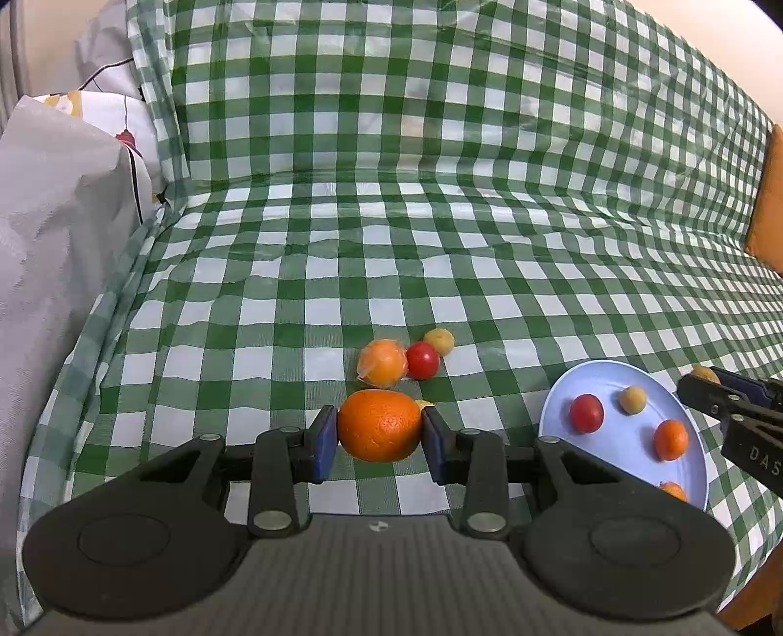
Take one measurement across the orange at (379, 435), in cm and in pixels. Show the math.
Real size: about 2.9 cm
Edge pixels: (379, 389), (379, 462)
Size in the image = 462 - 389 = 73 px
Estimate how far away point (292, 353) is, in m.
0.300
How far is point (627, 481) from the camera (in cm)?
6.4
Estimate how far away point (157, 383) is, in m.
0.250
